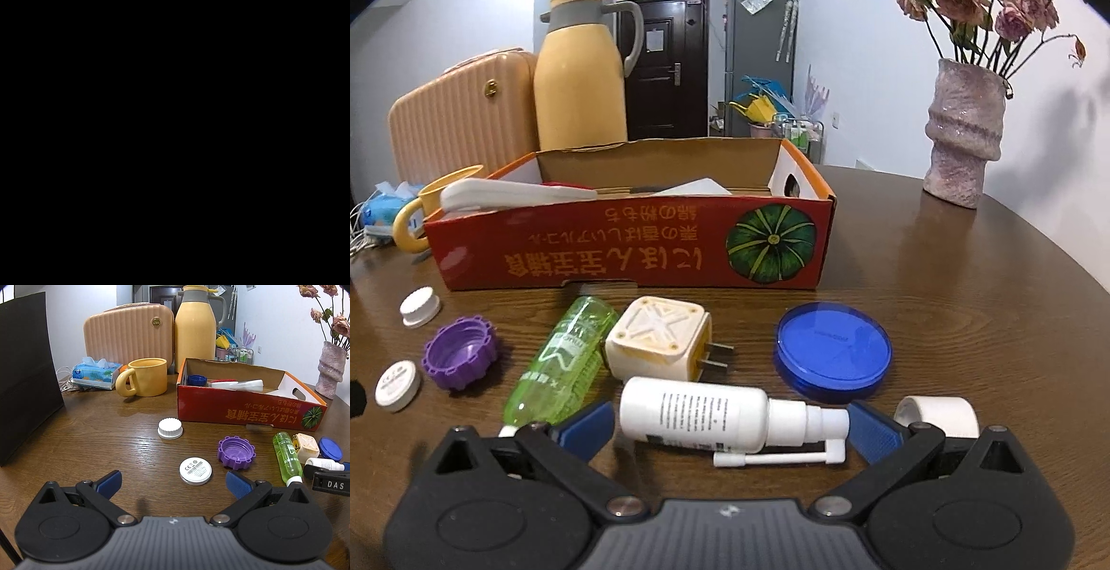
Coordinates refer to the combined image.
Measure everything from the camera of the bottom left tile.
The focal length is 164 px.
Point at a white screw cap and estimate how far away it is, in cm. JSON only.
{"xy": [170, 428], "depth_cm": 25.8}
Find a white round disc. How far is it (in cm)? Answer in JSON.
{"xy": [195, 471], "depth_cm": 19.8}
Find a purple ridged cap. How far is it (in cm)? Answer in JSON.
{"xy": [237, 452], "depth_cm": 22.1}
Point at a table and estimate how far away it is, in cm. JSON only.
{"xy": [87, 443], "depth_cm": 25.5}
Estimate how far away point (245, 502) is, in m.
0.071
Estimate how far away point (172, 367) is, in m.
0.581
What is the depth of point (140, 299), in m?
2.974
